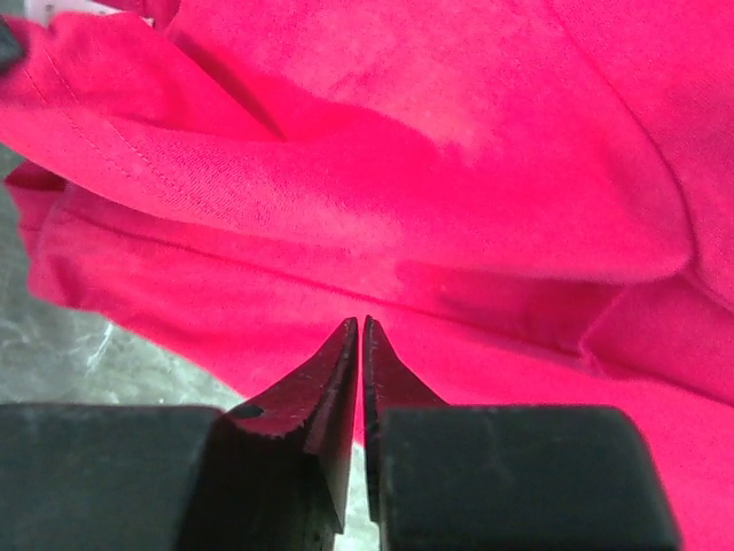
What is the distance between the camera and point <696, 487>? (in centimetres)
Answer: That's 17.4 cm.
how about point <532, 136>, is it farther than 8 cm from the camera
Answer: Yes
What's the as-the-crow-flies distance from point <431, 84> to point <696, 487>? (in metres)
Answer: Roughly 0.182 m.
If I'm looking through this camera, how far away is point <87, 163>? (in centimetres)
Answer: About 13.1 cm.
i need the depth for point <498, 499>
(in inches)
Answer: I'd say 1.2 in.
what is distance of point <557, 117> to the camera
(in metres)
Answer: Maybe 0.136 m.
